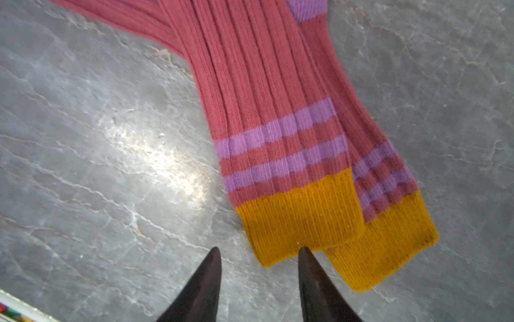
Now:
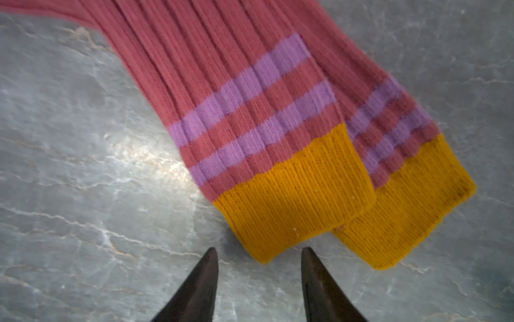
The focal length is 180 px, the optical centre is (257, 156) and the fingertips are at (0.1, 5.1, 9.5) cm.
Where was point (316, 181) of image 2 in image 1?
[322, 207]
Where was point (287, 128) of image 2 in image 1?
[309, 163]
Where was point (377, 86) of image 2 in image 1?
[378, 145]
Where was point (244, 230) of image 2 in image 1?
[256, 236]
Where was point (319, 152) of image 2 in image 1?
[329, 185]
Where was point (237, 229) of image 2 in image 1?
[250, 234]
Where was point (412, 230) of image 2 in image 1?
[387, 262]
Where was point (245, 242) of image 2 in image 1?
[254, 246]
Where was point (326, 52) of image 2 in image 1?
[347, 114]
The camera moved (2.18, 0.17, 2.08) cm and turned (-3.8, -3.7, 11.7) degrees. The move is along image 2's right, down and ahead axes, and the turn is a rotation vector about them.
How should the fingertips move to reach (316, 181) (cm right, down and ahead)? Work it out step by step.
Match in image 1: (322, 207)
Lens distortion: small
With the camera's turn undone = (322, 207) rotated by (3.8, 3.7, -11.7) degrees = (342, 180)
Shift in x = 342 - 316 = 26 px
Pixels from centre = 342 - 257 = 85 px
Depth = (focal length × move right - pixels from centre × move ahead) / shift = (180 × 2.18 - 85 × 2.08) / 26 = (392.4 - 176.8) / 26 = 215.6 / 26 = 8.3 cm
Right of the camera = (x - centre x) × depth / focal length = (316 - 257) × 8.3 / 180 = 2.7 cm
Down from the camera = (y - centre y) × depth / focal length = (181 - 156) × 8.3 / 180 = 1.2 cm
Offset = (right, down, depth) - fingertips = (2.7, 1.2, 8.3) - (0.1, 5.1, 9.5) = (2.6, -3.9, -1.2) cm
Would closing now pinch that exact spot? no
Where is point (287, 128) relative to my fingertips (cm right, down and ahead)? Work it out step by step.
Match in image 1: (309, 163)
Lens distortion: small
With the camera's turn undone = (309, 163) rotated by (3.8, 3.7, -11.7) degrees = (321, 139)
Shift in x = 321 - 287 = 34 px
Pixels from centre = 321 - 257 = 64 px
Depth = (focal length × move right - pixels from centre × move ahead) / shift = (180 × 2.18 - 64 × 2.08) / 34 = (392.4 - 133.12) / 34 = 259.28 / 34 = 7.6 cm
Right of the camera = (x - centre x) × depth / focal length = (287 - 257) × 7.6 / 180 = 1.3 cm
Down from the camera = (y - centre y) × depth / focal length = (128 - 156) × 7.6 / 180 = -1.2 cm
Offset = (right, down, depth) - fingertips = (1.3, -1.2, 7.6) - (0.1, 5.1, 9.5) = (1.2, -6.3, -1.9) cm
Would closing now pinch that exact spot? no
